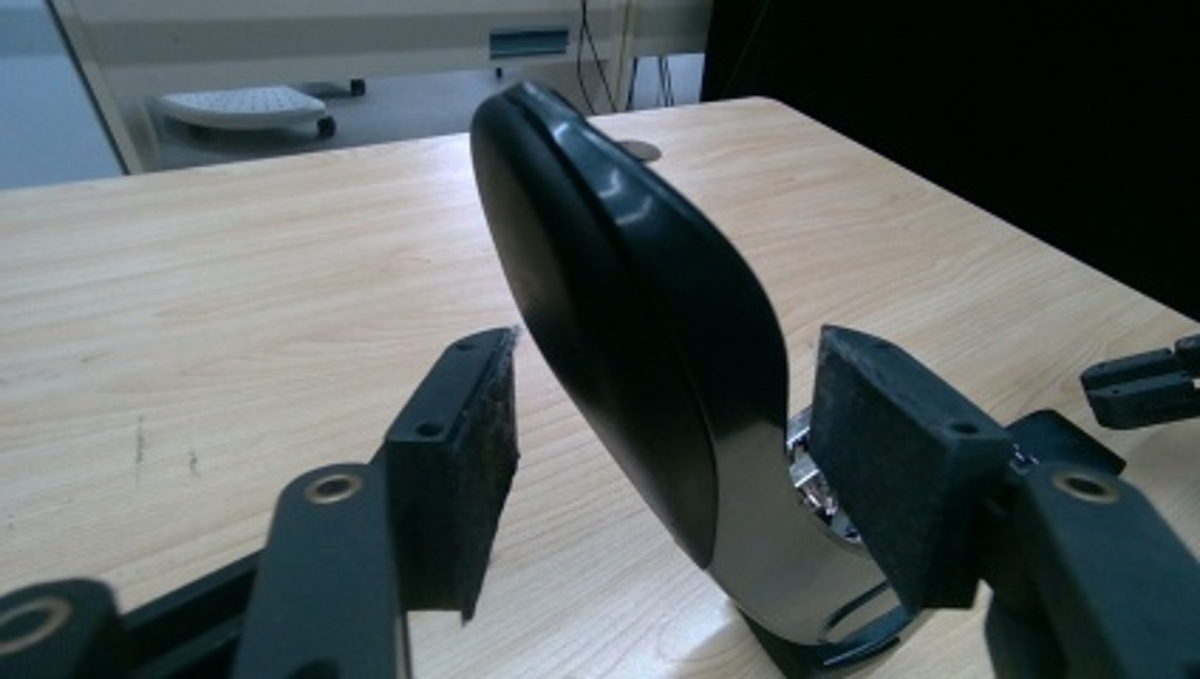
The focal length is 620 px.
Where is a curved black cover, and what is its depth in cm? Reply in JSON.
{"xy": [643, 304], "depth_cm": 7.3}
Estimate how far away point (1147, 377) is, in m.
0.312
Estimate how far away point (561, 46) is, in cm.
158.6
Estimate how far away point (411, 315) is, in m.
0.370
